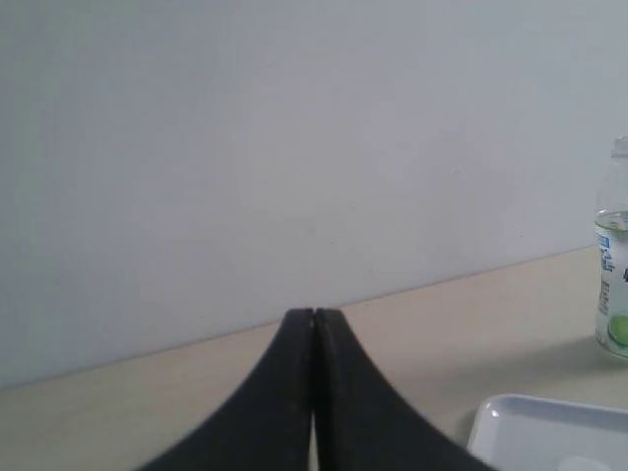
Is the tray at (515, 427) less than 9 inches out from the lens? No
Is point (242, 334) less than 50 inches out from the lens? Yes
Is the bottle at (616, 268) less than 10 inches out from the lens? No
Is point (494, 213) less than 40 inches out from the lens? Yes
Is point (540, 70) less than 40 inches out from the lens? Yes
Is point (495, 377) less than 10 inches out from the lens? No
